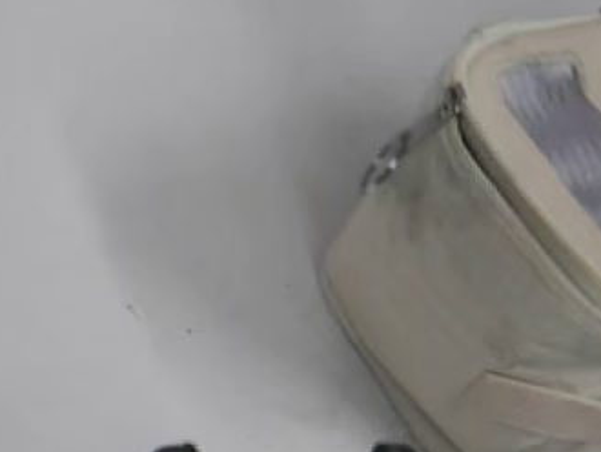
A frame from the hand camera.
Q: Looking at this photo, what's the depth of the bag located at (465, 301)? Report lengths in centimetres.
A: Somewhere near 32.4 cm.
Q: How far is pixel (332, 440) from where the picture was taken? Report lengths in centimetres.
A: About 38.1 cm from the camera.
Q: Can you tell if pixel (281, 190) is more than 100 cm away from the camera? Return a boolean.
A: False
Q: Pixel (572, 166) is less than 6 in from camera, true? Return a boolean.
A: False
